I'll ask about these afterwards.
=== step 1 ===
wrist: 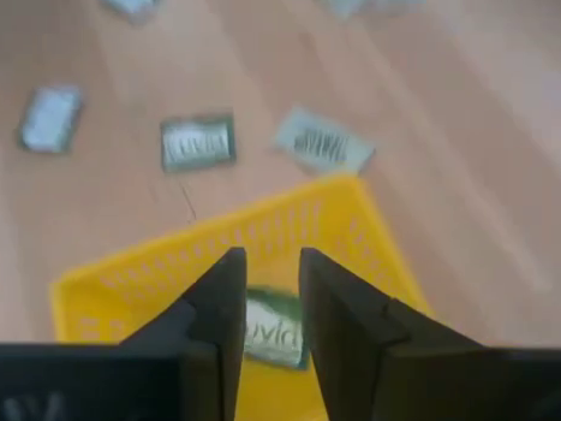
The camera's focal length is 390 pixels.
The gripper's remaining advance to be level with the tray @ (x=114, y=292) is 8 centimeters.
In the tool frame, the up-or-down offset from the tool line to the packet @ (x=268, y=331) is 7 centimeters down.
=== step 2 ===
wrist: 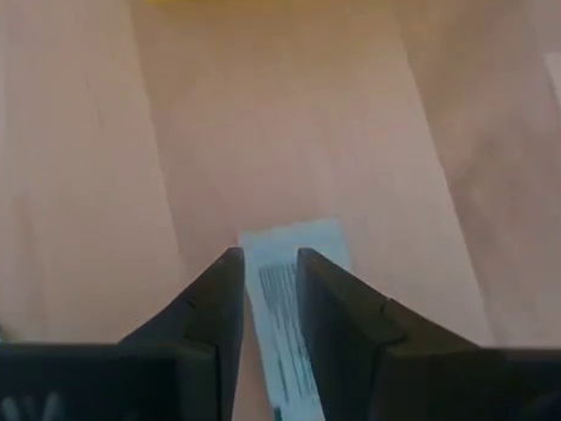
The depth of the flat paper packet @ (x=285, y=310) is 12 centimeters.
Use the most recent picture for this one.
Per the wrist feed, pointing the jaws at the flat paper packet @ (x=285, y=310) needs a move down.
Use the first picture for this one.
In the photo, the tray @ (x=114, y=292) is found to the left of the gripper.
